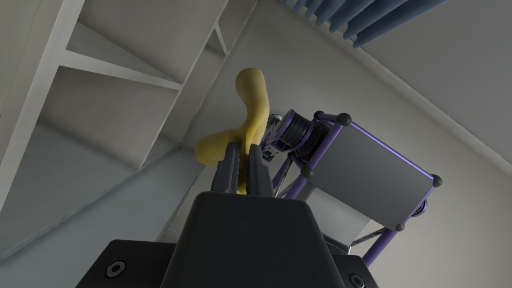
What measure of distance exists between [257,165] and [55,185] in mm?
504

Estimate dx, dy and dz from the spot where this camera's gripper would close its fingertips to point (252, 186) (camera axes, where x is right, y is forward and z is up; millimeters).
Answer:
(9, -61, -18)

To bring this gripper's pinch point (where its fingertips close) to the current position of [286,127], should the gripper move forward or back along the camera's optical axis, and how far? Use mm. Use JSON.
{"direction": "forward", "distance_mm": 301}

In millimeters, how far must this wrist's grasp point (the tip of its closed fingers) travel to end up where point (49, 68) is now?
211

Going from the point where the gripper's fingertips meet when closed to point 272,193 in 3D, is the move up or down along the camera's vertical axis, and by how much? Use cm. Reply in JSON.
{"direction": "down", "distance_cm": 2.1}

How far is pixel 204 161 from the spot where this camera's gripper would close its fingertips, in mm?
75

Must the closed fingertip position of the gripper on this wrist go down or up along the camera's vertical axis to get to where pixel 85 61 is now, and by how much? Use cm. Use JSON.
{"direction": "up", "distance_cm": 10.3}

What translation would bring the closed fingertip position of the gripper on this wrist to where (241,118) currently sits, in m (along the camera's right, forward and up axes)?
(-0.066, 0.819, 0.144)

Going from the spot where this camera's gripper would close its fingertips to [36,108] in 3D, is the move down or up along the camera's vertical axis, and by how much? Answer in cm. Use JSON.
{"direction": "up", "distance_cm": 4.4}

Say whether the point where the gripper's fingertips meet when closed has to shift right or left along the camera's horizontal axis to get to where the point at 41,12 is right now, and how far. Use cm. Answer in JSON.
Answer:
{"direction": "left", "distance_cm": 18.1}

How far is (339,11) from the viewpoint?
1.827 ft

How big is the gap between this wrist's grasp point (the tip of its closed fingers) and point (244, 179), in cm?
3.4

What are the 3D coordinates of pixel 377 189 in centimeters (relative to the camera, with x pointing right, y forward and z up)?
(30.5, 46.1, -11.4)

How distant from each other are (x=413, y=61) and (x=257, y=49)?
0.671 metres

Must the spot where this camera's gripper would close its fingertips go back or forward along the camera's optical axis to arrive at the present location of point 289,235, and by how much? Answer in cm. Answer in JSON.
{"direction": "back", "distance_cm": 12.9}

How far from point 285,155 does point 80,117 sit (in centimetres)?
86.4

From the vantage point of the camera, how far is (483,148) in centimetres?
103.3

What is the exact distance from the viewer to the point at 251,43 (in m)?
0.911

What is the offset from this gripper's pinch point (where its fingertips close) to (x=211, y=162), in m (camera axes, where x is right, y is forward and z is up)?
(-0.042, 0.054, -0.016)

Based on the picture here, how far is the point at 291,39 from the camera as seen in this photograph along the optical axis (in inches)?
36.16
